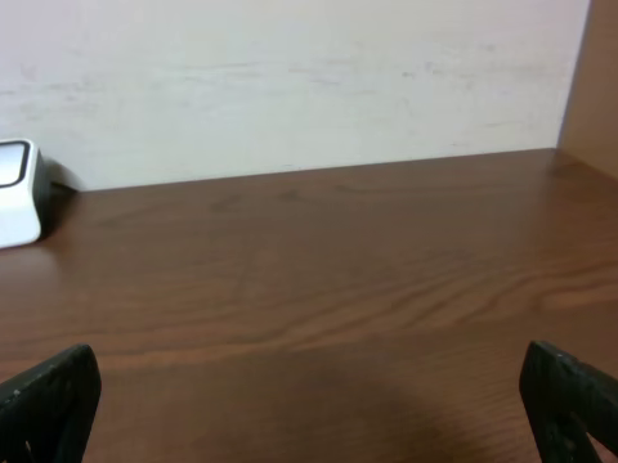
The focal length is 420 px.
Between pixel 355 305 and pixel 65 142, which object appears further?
pixel 65 142

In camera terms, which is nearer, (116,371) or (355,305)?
(116,371)

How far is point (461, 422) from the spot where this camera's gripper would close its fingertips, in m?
0.208

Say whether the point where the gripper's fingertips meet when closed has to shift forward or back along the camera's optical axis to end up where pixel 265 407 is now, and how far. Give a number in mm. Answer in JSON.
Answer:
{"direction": "forward", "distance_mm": 178}

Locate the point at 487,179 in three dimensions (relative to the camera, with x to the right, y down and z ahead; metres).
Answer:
(0.243, -0.071, 0.571)

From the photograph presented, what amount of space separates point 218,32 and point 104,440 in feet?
1.460

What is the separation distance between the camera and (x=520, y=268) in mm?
397

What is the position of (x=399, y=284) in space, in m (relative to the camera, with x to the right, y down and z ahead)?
(0.082, 0.048, 0.380)

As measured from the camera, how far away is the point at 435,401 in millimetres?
273

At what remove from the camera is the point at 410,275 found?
1.284 feet

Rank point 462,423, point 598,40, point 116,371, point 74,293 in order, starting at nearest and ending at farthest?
1. point 462,423
2. point 116,371
3. point 74,293
4. point 598,40

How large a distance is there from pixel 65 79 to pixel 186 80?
0.465 feet

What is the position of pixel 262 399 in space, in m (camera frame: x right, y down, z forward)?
(-0.032, 0.112, 0.279)

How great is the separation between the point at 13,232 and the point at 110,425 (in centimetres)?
28.2

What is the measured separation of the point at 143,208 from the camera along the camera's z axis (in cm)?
52.0

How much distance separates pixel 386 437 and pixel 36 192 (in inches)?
17.11

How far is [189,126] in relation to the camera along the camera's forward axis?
1.802ft

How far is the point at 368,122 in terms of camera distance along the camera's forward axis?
0.597 meters

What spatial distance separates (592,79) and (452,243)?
378 millimetres

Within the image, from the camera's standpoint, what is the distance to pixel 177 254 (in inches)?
17.03

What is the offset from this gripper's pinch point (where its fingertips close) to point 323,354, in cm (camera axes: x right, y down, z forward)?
(1.2, 5.7, 21.6)

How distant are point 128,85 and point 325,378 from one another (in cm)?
42.8

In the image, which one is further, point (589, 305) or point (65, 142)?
point (65, 142)

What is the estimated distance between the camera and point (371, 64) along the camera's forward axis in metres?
0.559

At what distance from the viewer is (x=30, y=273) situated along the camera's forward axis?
1.350 feet

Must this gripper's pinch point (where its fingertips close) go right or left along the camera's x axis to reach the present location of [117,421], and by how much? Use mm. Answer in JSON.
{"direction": "left", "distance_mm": 123}

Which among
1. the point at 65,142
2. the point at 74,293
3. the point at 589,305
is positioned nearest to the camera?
the point at 589,305
